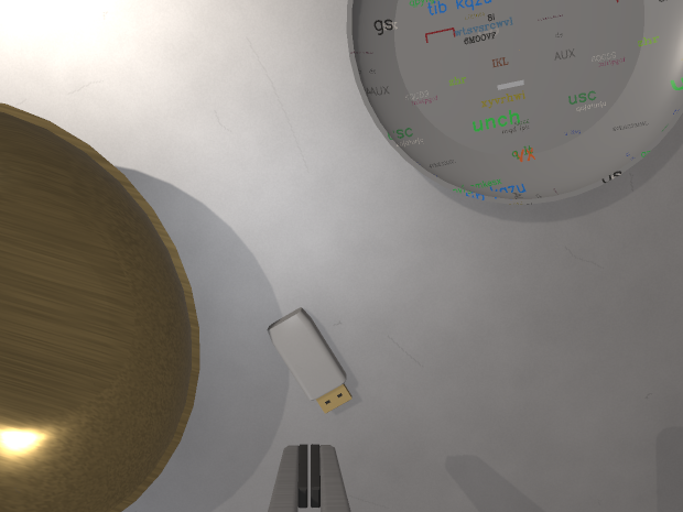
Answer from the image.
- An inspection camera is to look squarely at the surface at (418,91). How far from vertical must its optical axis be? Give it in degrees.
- 0°
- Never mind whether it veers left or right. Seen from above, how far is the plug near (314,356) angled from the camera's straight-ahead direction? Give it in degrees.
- 29°
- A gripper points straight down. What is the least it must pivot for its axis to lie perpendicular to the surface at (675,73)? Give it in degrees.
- 36°
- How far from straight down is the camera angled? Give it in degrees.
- 10°
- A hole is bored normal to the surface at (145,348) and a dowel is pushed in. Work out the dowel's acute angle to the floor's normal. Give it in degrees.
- 31°
